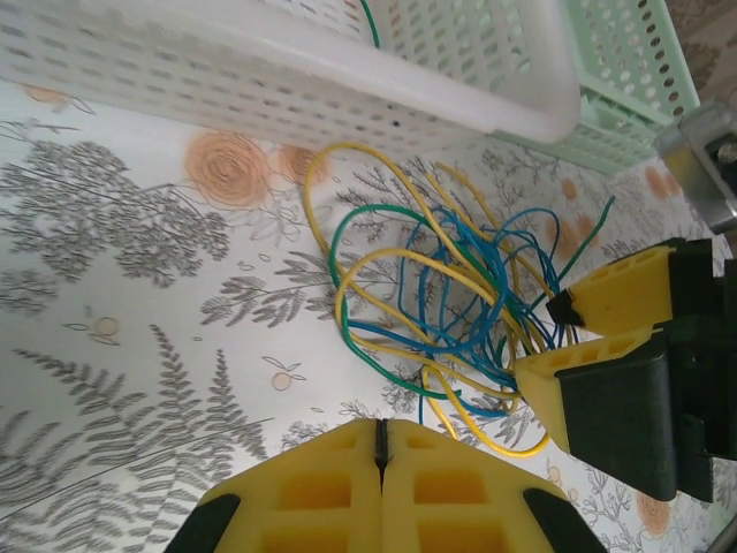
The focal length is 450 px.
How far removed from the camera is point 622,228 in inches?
16.26

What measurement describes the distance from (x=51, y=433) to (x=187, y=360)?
50 mm

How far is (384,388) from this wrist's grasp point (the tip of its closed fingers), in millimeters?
135

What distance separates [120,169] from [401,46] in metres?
0.188

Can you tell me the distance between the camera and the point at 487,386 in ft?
0.870

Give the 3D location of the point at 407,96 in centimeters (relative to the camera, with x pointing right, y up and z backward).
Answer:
(1.1, 5.7, -14.1)

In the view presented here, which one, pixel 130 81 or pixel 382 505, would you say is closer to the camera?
pixel 382 505

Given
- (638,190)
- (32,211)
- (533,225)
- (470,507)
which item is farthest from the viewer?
(638,190)

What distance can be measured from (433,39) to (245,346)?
0.204 m

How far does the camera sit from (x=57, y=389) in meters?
0.156

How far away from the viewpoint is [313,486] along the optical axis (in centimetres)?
7.2

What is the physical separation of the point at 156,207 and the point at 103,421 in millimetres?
88

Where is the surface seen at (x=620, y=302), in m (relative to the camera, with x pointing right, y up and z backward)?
(0.127, -0.013, -0.228)

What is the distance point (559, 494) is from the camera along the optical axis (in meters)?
0.063

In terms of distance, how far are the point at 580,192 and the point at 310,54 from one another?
33.6 centimetres

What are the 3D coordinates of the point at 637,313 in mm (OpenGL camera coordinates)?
(134, -19, -225)

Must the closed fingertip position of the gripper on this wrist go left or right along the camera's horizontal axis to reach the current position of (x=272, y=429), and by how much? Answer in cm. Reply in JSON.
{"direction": "left", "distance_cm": 4.5}

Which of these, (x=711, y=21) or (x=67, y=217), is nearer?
(x=67, y=217)

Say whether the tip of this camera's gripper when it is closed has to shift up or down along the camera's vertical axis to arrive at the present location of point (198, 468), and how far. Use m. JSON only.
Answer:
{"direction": "down", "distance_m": 0.039}

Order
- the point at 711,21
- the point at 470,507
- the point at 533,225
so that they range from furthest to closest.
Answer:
the point at 711,21 → the point at 533,225 → the point at 470,507

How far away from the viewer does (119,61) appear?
16.1 centimetres

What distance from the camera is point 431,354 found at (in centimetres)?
24.6

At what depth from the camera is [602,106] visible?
0.975 feet

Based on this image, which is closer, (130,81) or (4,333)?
(4,333)

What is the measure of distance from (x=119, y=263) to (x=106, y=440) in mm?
67

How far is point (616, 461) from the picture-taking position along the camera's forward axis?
0.163 m

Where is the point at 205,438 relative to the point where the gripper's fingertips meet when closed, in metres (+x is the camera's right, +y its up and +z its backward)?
(-0.068, -0.029, -0.083)
